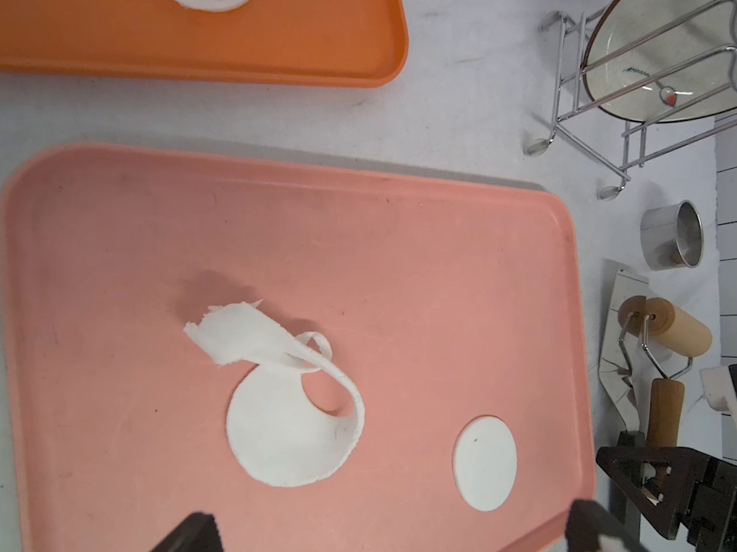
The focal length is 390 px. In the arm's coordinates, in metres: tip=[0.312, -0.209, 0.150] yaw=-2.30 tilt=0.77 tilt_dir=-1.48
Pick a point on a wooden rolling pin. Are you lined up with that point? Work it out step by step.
Wooden rolling pin: at (673, 327)
Going straight down, the gripper lands at: (232, 422)
Gap right in the picture ≈ 0.413 m
Gap up in the picture ≈ 0.045 m
Picture right, in the arm's axes = (cos(yaw), sin(yaw)) = (cos(-2.30), sin(-2.30)) = (-0.666, -0.746)
Picture up, in the arm's axes = (-sin(yaw), cos(yaw)) = (0.746, -0.666)
Move = gap right × picture right + gap up × picture up = 0.413 × (-0.666, -0.746) + 0.045 × (0.746, -0.666) = (-0.241, -0.338) m
Target = tip + move = (0.312, -0.209) + (-0.241, -0.338) = (0.071, -0.547) m
Distance to move = √((-0.241)² + (-0.338)²) = 0.415 m
Lined up (within 0.02 m)? 0.415 ≥ 0.02, so no
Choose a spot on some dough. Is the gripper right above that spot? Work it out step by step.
Dough: at (287, 437)
Going straight down, the gripper lands at: (232, 422)
Gap right in the picture ≈ 0.028 m
Gap up in the picture ≈ -0.011 m
Picture right, in the arm's axes = (cos(yaw), sin(yaw)) = (cos(-2.30), sin(-2.30)) = (-0.666, -0.746)
Picture up, in the arm's axes = (-sin(yaw), cos(yaw)) = (0.746, -0.666)
Move = gap right × picture right + gap up × picture up = 0.028 × (-0.666, -0.746) + (-0.011) × (0.746, -0.666) = (-0.027, -0.014) m
Target = tip + move = (0.312, -0.209) + (-0.027, -0.014) = (0.285, -0.223) m
Distance to move = √((-0.027)² + (-0.014)²) = 0.030 m
Lined up (within 0.02 m)? 0.030 ≥ 0.02, so no
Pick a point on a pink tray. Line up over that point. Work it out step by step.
Pink tray: at (402, 243)
Going straight down, the gripper lands at: (232, 422)
Gap right in the picture ≈ 0.111 m
Gap up in the picture ≈ 0.099 m
Picture right, in the arm's axes = (cos(yaw), sin(yaw)) = (cos(-2.30), sin(-2.30)) = (-0.666, -0.746)
Picture up, in the arm's axes = (-sin(yaw), cos(yaw)) = (0.746, -0.666)
Move = gap right × picture right + gap up × picture up = 0.111 × (-0.666, -0.746) + 0.099 × (0.746, -0.666) = (0.000, -0.149) m
Target = tip + move = (0.312, -0.209) + (0.000, -0.149) = (0.312, -0.358) m
Distance to move = √(0.000² + (-0.149)²) = 0.149 m
Lined up already (within 0.02 m)? 0.149 ≥ 0.02, so no
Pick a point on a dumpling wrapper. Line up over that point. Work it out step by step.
Dumpling wrapper: at (484, 463)
Going straight down, the gripper lands at: (232, 422)
Gap right in the picture ≈ 0.184 m
Gap up in the picture ≈ -0.050 m
Picture right, in the arm's axes = (cos(yaw), sin(yaw)) = (cos(-2.30), sin(-2.30)) = (-0.666, -0.746)
Picture up, in the arm's axes = (-sin(yaw), cos(yaw)) = (0.746, -0.666)
Move = gap right × picture right + gap up × picture up = 0.184 × (-0.666, -0.746) + (-0.050) × (0.746, -0.666) = (-0.160, -0.104) m
Target = tip + move = (0.312, -0.209) + (-0.160, -0.104) = (0.152, -0.313) m
Distance to move = √((-0.160)² + (-0.104)²) = 0.191 m
Lined up already (within 0.02 m)? 0.191 ≥ 0.02, so no
